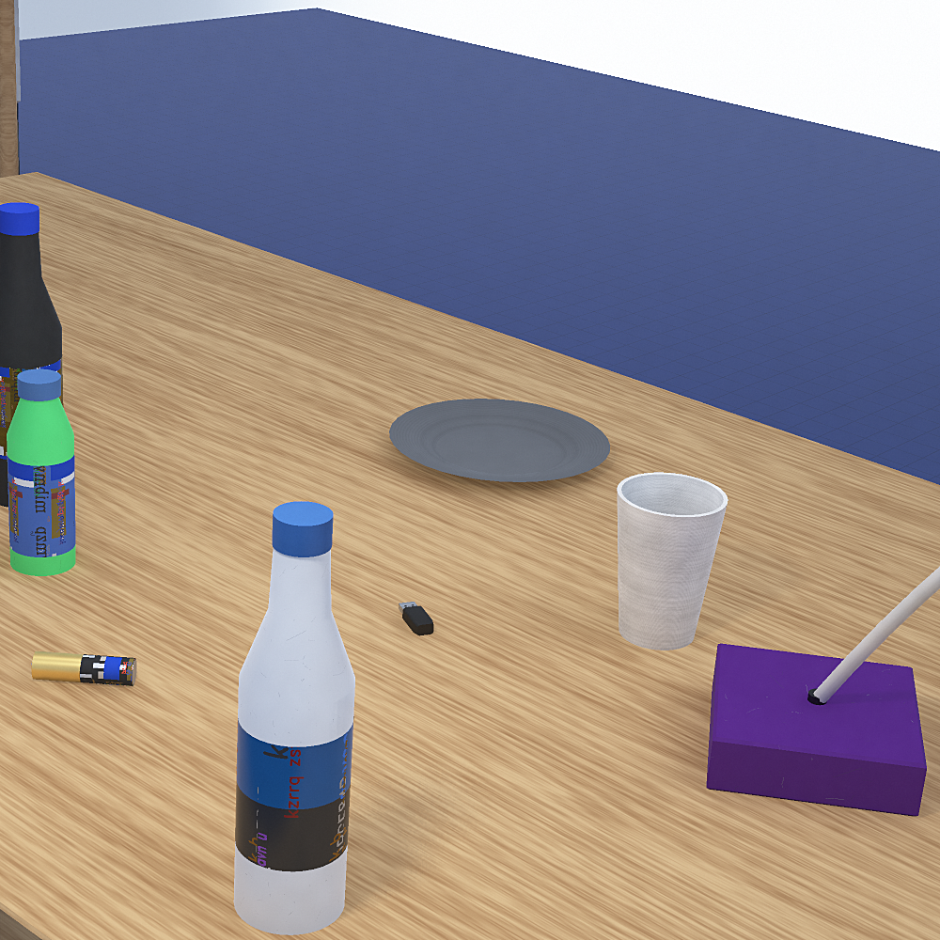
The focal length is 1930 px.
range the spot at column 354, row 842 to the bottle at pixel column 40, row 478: 40cm
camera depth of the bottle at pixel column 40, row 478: 136cm
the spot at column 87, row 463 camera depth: 158cm
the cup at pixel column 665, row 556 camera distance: 131cm
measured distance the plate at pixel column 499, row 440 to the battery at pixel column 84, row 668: 54cm
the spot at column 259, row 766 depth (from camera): 99cm
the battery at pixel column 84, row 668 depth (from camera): 124cm
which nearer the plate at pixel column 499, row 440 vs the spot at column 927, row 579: the spot at column 927, row 579
